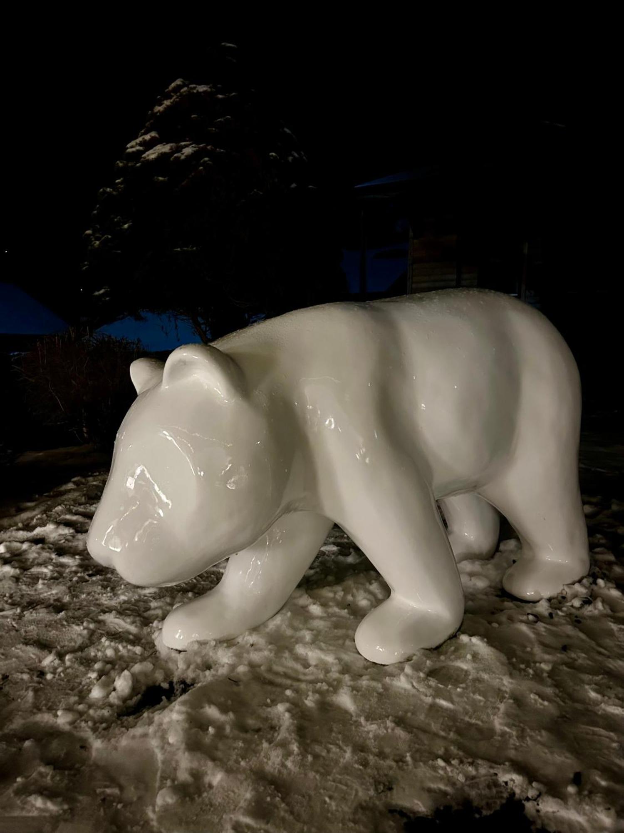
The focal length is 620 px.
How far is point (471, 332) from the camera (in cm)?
228.9
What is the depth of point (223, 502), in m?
1.866
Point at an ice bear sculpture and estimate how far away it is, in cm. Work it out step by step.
Pixel: (350, 464)
Endpoints: (100, 501), (575, 426)
Span in pixels = √((575 - 100)² + (501 - 426)²) = 481 px
Actual span ≈ 165.0 cm
Depth = focal length · actual span / span in pixels = 620 · 165.0 / 481 = 212.7 cm
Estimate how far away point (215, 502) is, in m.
1.861
